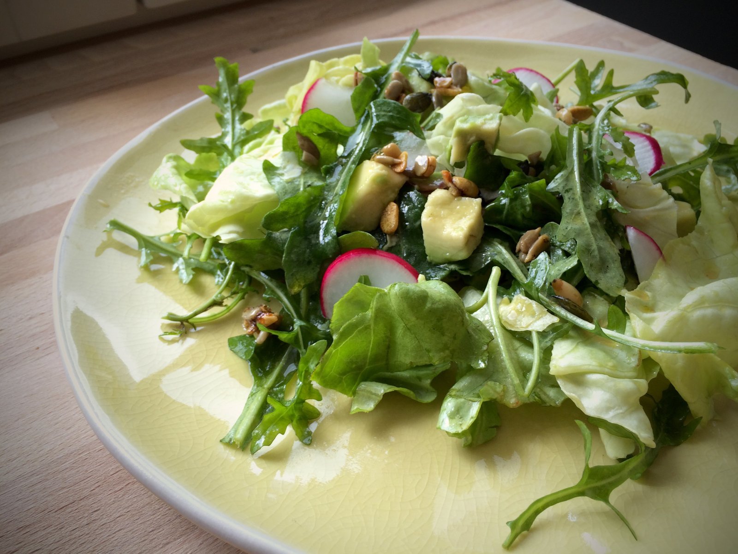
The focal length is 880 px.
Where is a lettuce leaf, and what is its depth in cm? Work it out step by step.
Location: (398, 341)
Opposite edges: (317, 366), (479, 322)
Size in pixels = sqrt((479 - 317)**2 + (366 - 322)**2) = 168 px
True size ~ 5.1 cm
Depth = focal length * true size / size in pixels = 880 * 5.1 / 168 = 26.7 cm
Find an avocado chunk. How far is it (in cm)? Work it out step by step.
Location: (451, 226)
Opposite edges: (444, 262), (455, 196)
Size in pixels = sqrt((455 - 444)**2 + (262 - 196)**2) = 67 px
True size ~ 2.2 cm
Depth = focal length * true size / size in pixels = 880 * 2.2 / 67 = 28.9 cm
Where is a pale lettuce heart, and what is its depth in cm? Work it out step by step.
Location: (504, 128)
Opposite edges: (435, 128), (564, 132)
Size in pixels = sqrt((564 - 435)**2 + (132 - 128)**2) = 129 px
True size ~ 4.5 cm
Depth = focal length * true size / size in pixels = 880 * 4.5 / 129 = 30.7 cm
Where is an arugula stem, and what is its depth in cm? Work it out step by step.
Location: (631, 340)
Opposite edges: (541, 303), (714, 353)
Size in pixels = sqrt((714 - 541)**2 + (353 - 303)**2) = 180 px
True size ~ 5.1 cm
Depth = focal length * true size / size in pixels = 880 * 5.1 / 180 = 24.9 cm
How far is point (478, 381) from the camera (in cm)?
26.5
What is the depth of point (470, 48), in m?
0.413
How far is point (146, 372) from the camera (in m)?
0.284
